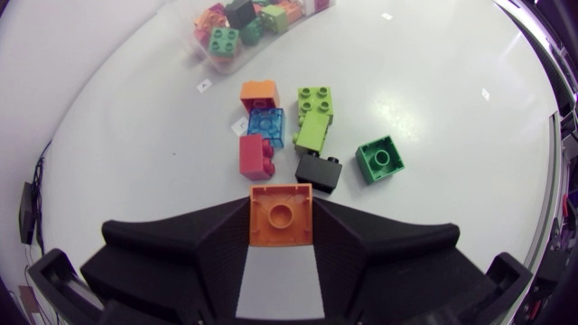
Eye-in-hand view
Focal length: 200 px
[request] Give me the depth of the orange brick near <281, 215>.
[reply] Around 0.099 m
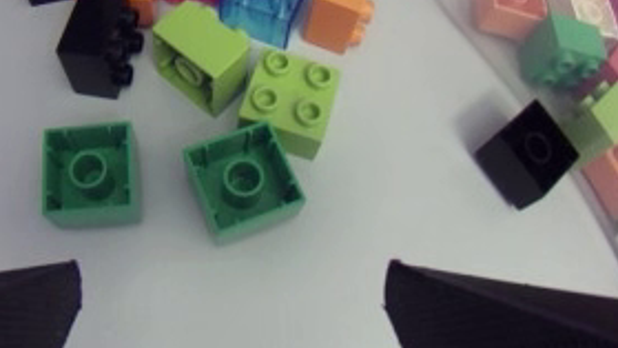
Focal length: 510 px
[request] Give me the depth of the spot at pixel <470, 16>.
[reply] Around 0.226 m
